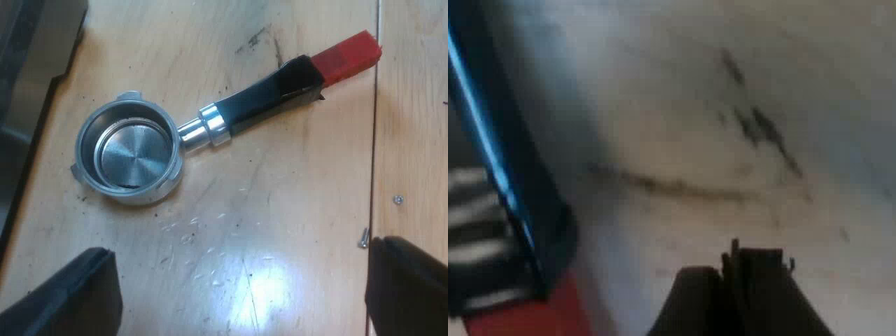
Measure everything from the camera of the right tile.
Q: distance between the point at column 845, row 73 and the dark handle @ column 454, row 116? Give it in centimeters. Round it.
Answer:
Approx. 8 cm
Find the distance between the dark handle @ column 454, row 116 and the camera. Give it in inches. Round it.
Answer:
Approx. 6 in
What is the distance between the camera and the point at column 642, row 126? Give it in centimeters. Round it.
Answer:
Approx. 17 cm
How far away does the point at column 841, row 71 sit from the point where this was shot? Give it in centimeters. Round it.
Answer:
Approx. 16 cm
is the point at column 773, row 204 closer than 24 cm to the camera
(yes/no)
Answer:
Yes
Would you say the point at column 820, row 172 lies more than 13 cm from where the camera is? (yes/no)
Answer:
Yes
